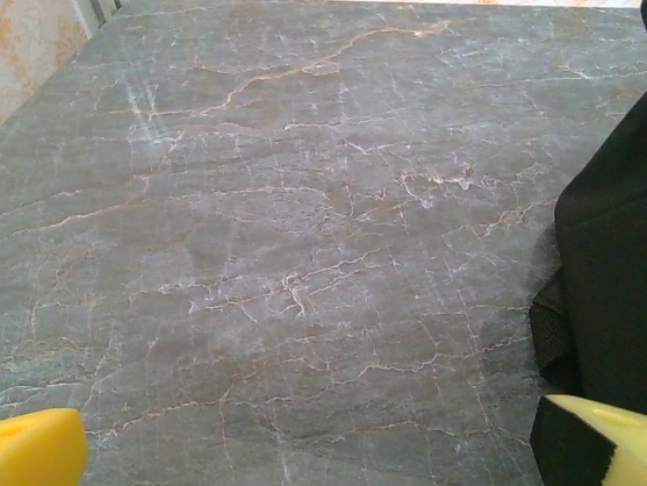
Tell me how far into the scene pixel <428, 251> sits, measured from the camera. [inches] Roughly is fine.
8 inches
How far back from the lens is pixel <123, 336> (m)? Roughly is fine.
0.19 metres
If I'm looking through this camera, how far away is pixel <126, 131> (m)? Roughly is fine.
0.29 metres
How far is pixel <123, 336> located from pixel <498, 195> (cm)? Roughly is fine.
19 centimetres
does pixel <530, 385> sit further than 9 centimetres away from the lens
yes
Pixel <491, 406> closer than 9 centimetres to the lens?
no
